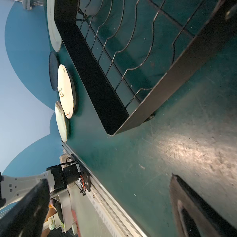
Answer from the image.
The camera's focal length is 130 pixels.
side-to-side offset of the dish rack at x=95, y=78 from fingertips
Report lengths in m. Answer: Left: 0.016 m.
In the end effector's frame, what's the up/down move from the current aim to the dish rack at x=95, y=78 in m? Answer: Up: 0.026 m.
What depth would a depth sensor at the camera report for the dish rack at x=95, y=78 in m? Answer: 0.237 m.
